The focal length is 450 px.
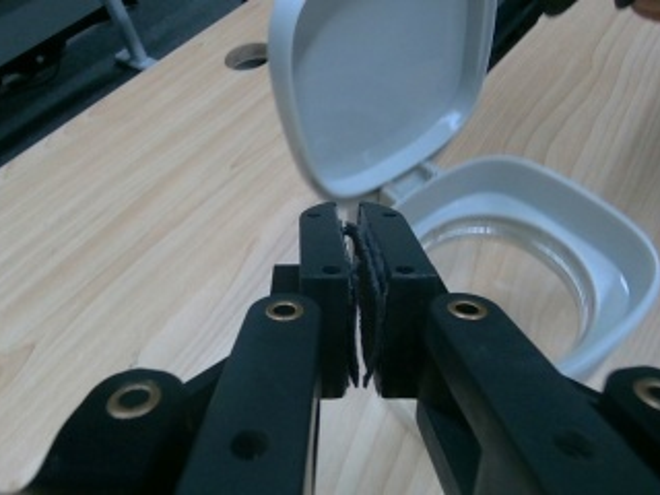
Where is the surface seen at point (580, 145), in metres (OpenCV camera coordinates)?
(0.169, -0.069, 0.306)

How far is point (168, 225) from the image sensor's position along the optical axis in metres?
0.305

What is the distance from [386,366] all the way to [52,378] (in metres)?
0.235

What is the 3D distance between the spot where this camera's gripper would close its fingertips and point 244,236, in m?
0.190

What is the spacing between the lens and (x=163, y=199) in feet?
1.056

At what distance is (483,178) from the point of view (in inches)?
6.63

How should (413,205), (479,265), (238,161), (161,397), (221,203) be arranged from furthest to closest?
(238,161) → (221,203) → (479,265) → (413,205) → (161,397)

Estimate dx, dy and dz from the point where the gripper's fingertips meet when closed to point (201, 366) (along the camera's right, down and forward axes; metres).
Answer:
(-0.076, 0.062, 0.127)

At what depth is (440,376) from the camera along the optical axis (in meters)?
0.078

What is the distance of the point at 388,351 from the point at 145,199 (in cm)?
28.6

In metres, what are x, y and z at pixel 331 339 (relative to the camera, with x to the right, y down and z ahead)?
(0.000, 0.017, 0.083)

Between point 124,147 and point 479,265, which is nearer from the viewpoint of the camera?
point 479,265

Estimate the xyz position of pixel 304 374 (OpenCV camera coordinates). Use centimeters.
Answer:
(-0.4, 1.8, 6.3)

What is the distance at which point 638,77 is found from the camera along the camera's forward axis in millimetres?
341

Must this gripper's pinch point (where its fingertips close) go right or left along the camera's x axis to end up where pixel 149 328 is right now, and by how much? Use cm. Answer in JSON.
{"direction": "left", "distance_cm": 11.1}

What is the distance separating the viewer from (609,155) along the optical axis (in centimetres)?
29.7

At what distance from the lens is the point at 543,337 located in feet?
0.751

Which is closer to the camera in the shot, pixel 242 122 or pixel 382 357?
pixel 382 357

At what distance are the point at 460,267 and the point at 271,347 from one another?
20.8 centimetres

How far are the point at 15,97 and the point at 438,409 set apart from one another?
211.6 cm

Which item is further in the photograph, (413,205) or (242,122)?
(242,122)

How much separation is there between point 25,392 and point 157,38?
193.7cm

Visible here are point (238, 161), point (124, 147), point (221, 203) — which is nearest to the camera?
point (221, 203)

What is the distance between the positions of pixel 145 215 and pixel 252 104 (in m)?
0.136

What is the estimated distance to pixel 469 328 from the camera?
7.2cm

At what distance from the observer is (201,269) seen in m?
0.279

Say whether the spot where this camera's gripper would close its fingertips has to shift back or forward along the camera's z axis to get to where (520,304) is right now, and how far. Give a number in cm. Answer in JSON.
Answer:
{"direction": "forward", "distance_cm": 13.0}
